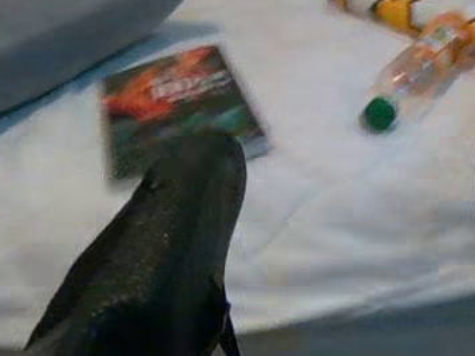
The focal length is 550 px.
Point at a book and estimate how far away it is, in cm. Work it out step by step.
Position in the image: (181, 94)
Opposite edges: (104, 121), (247, 99)
Size in pixels = √((247 − 104)² + (121 − 99)²) = 145 px
Actual size ≈ 14.1 cm
Distance from the camera = focal length × actual size / size in pixels = 550 × 14.1 / 145 = 53.5 cm
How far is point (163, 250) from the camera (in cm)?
6.5
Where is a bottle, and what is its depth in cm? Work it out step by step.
Position in the image: (419, 71)
Opposite edges: (398, 56), (436, 94)
Size in pixels = √((436 − 398)² + (94 − 56)²) = 54 px
Actual size ≈ 5.5 cm
Distance from the camera = focal length × actual size / size in pixels = 550 × 5.5 / 54 = 56.0 cm
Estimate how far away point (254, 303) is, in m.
0.41
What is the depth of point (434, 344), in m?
0.44
